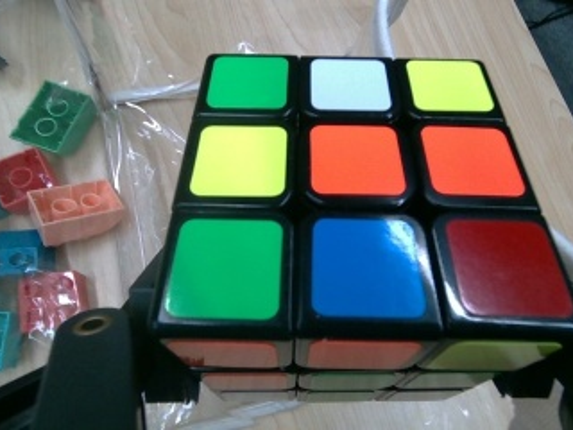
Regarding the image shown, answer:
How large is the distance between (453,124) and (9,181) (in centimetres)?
26.9

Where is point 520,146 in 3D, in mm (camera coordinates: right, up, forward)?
(215, 64, 349)

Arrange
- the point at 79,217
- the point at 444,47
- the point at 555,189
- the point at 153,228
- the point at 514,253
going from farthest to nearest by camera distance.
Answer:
1. the point at 444,47
2. the point at 555,189
3. the point at 153,228
4. the point at 79,217
5. the point at 514,253

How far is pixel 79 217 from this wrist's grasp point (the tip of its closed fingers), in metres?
0.193

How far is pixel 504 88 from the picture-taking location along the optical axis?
36.5cm

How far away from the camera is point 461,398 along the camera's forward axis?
0.275 m

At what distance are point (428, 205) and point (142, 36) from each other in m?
0.321

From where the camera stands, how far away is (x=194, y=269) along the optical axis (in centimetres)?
6.4

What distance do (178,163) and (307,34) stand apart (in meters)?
0.166

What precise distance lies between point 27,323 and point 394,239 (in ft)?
0.798

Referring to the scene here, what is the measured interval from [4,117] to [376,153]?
12.04 inches

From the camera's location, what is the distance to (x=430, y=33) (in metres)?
0.369

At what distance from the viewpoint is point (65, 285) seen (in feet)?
0.778

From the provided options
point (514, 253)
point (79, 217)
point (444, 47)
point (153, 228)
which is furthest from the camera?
point (444, 47)

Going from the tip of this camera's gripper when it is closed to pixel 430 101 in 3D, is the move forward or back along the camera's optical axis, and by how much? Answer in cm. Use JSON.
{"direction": "back", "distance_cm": 2.7}

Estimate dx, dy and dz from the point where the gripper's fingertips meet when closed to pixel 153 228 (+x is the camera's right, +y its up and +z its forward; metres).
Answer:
(-0.106, -0.001, 0.164)

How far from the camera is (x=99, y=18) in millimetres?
319

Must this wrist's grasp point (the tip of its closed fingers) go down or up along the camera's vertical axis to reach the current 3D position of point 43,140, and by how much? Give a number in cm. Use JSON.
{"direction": "up", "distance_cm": 5.8}

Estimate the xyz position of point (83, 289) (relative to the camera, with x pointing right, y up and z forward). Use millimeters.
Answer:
(-129, -47, 251)

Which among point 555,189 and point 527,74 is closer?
point 555,189

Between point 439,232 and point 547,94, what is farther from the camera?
point 547,94

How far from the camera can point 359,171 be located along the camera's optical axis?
74 mm

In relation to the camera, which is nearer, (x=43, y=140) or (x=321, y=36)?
(x=43, y=140)

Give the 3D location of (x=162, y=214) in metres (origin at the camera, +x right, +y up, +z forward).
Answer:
(-0.088, 0.001, 0.279)

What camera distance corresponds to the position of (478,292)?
2.39 inches

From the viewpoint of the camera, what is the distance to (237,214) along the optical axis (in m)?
0.070

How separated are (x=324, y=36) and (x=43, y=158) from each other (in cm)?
24.6
